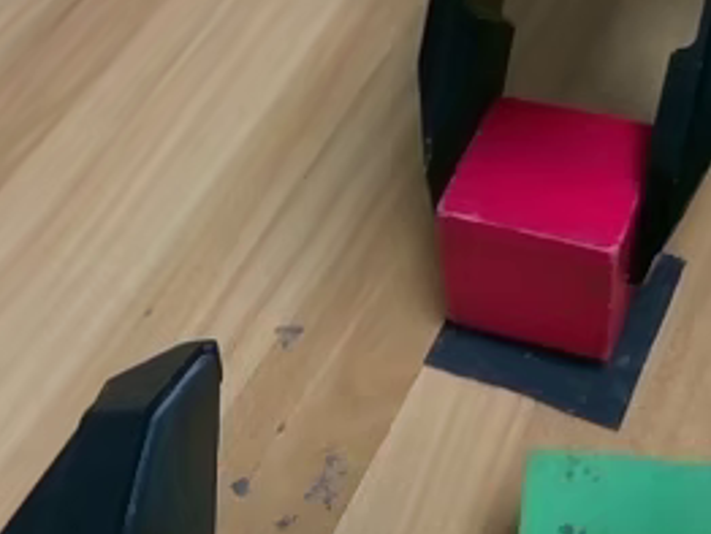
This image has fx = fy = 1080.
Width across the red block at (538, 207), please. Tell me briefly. Just about 4.1cm.
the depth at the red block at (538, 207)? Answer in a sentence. The red block at (538, 207) sits about 23.4cm away.
